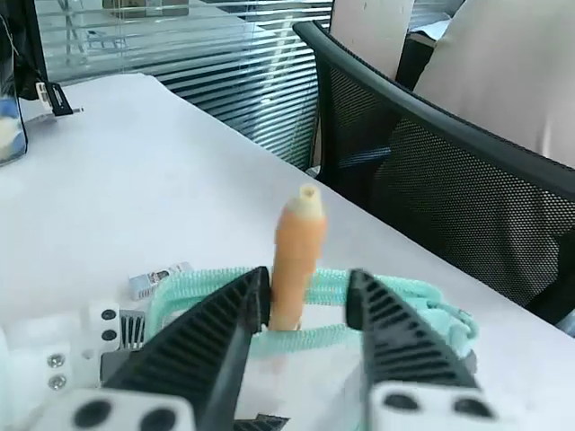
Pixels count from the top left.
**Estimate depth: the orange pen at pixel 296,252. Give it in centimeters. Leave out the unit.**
13.1

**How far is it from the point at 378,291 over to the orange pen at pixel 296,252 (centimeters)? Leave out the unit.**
2.9

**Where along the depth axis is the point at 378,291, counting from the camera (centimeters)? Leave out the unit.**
12.0

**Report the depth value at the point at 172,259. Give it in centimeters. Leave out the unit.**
41.3

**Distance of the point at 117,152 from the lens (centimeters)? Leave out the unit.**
51.9

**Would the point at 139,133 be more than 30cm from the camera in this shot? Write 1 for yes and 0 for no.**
1

